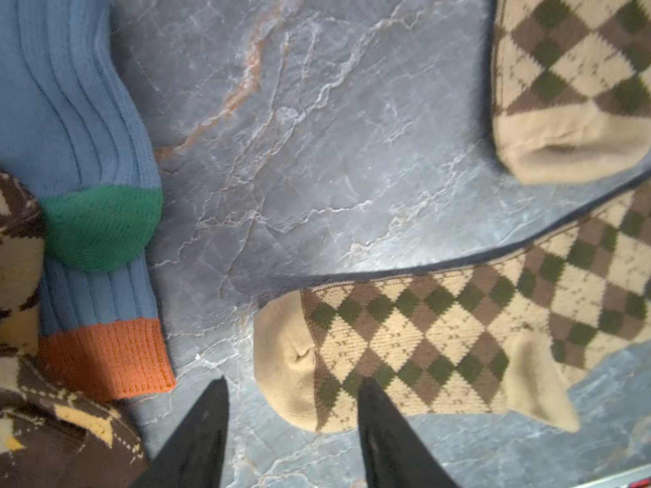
| object length the plain tan toe fabric @ 285,348 | 6.1 cm. |
| breadth of the plain tan toe fabric @ 285,348 | 3.2 cm. |
| Euclidean distance the plain tan toe fabric @ 285,348 to the sock @ 575,55 | 18.7 cm. |
| the plain tan toe fabric @ 285,348 z distance from camera | 14.2 cm. |
